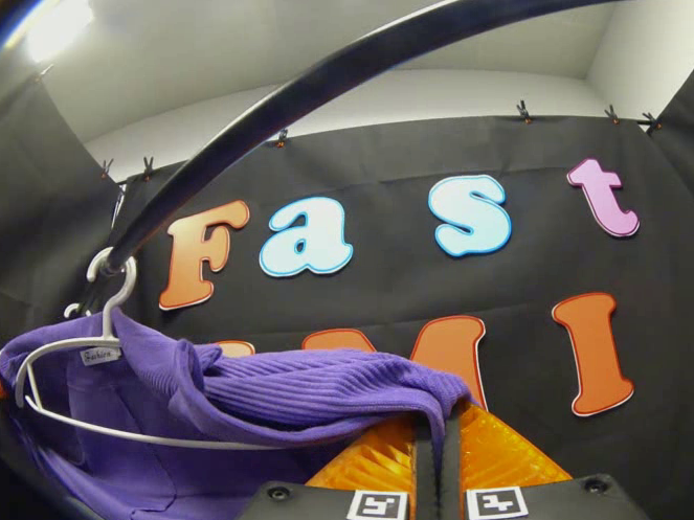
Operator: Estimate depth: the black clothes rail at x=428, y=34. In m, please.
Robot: It's roughly 0.082 m from the lens.
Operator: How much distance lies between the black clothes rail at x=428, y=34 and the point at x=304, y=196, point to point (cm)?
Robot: Close to 86.3 cm.
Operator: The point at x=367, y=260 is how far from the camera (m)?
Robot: 0.784 m from the camera.
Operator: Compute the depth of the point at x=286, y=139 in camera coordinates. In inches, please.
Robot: About 42.8 in from the camera.
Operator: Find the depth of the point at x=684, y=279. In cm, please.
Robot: It's roughly 55.0 cm from the lens.
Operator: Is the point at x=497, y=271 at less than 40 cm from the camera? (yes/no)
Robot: No
